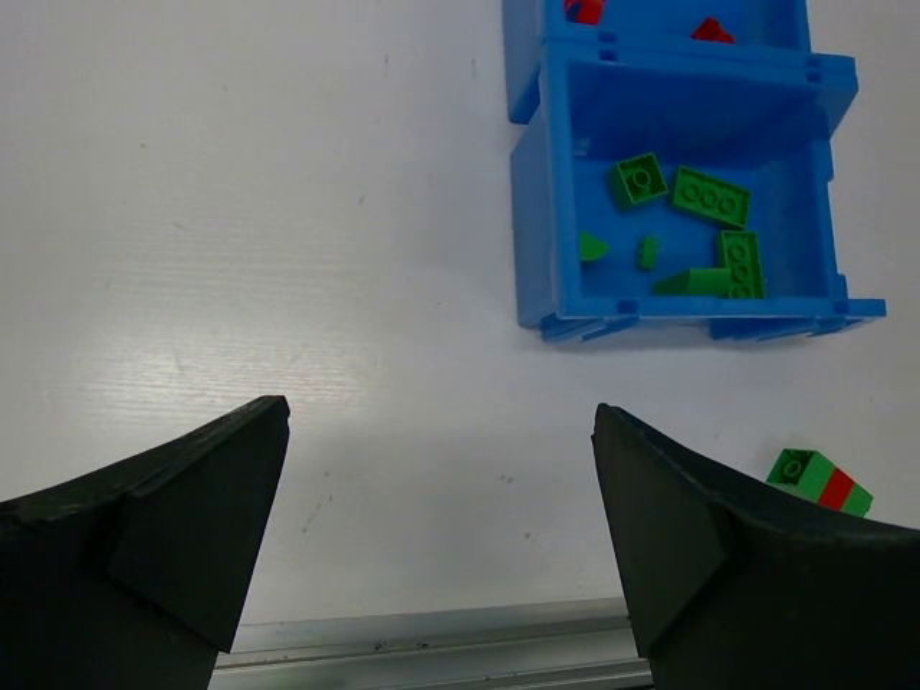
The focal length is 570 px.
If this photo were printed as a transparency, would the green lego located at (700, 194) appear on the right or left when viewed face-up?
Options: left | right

right

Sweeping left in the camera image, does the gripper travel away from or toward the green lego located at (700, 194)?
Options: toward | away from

away from

